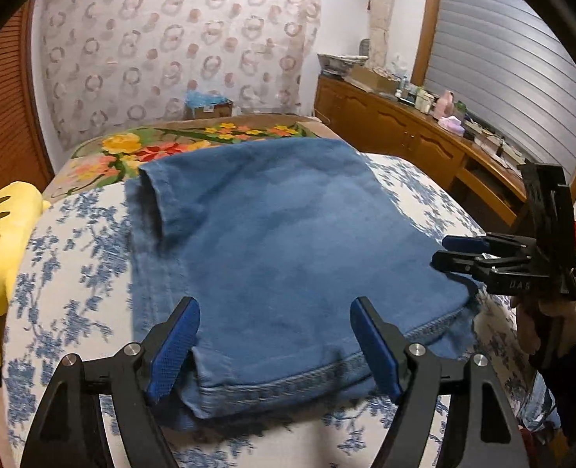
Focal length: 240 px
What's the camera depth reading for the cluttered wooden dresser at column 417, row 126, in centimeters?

117.5

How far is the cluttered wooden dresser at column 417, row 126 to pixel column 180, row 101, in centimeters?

163.6

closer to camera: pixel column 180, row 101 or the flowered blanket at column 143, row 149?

flowered blanket at column 143, row 149

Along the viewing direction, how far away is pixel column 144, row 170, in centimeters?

18.0

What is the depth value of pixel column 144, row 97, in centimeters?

134.4

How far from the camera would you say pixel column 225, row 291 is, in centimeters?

15.8

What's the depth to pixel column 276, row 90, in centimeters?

174.8

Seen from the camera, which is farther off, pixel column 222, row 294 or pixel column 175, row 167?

pixel column 175, row 167

